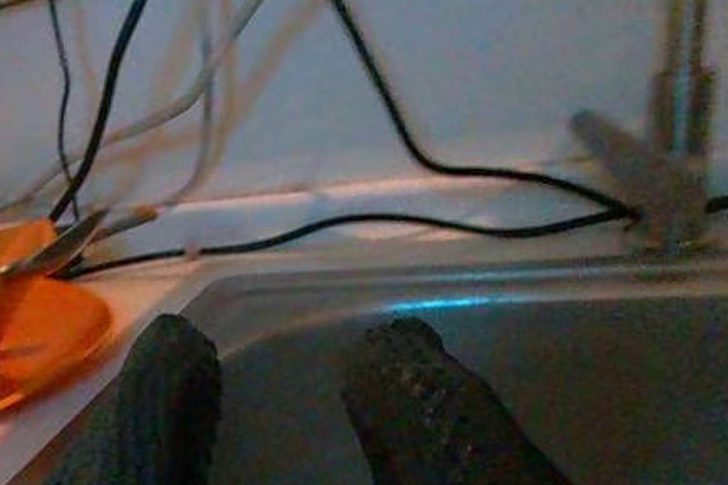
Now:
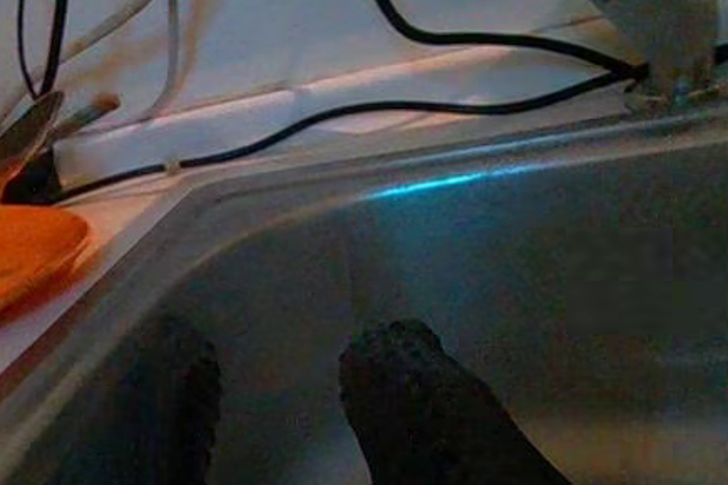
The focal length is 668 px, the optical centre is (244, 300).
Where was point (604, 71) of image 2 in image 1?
[603, 208]
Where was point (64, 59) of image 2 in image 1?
[102, 146]
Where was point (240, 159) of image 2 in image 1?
[257, 252]
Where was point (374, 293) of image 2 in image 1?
hidden
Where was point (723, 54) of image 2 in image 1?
[714, 205]
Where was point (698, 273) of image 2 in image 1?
[683, 409]
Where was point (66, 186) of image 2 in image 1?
[87, 259]
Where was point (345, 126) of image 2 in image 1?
[359, 231]
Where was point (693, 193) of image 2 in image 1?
[681, 336]
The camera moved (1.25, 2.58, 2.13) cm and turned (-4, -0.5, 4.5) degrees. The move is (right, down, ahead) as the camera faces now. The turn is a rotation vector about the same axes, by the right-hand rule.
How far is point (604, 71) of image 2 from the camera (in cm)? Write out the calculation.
In image 1: (603, 208)
Lens distortion: small
Corrected for the turn = (603, 208) rotated by (4, 0.5, -4.5) degrees = (605, 131)
Shift in y = 131 - 71 = 60 px
Pixels from centre = 131 - 300 = -169 px
Depth = (focal length · move down - pixels from centre · move ahead) / shift = (668 · 2.58 - (-169) · 2.13) / 60 = (1723.44 - (-359.97)) / 60 = 2083.41 / 60 = 34.7 cm
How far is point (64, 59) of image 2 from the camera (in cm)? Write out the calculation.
In image 1: (102, 146)
Lens distortion: small
Corrected for the turn = (102, 146) rotated by (4, 0.5, -4.5) degrees = (92, 108)
Shift in y = 108 - 59 = 49 px
Pixels from centre = 108 - 300 = -192 px
Depth = (focal length · move down - pixels from centre · move ahead) / shift = (668 · 2.58 - (-192) · 2.13) / 49 = (1723.44 - (-408.96)) / 49 = 2132.4 / 49 = 43.5 cm
